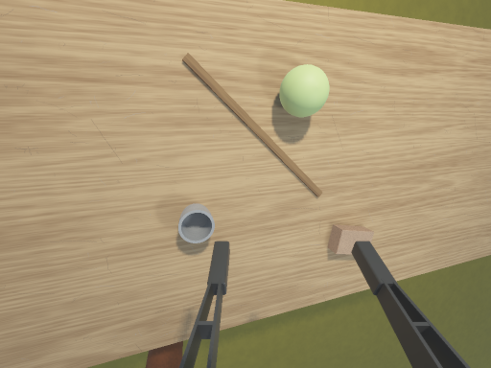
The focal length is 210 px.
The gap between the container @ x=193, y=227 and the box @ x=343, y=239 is 23.0 centimetres.
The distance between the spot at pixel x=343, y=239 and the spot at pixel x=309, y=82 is 27.1 centimetres.
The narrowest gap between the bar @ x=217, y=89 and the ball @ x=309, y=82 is 4.2 centimetres.
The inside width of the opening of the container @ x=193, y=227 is 4.1 centimetres.
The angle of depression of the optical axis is 70 degrees.
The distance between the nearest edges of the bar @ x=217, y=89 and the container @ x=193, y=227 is 13.3 centimetres.
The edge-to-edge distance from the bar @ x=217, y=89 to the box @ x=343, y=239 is 6.9 centimetres.
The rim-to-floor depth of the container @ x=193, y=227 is 3.5 centimetres.
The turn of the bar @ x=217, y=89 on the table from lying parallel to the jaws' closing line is 43 degrees.
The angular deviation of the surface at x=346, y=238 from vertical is 89 degrees.
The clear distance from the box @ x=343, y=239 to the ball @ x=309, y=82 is 20.9 centimetres.
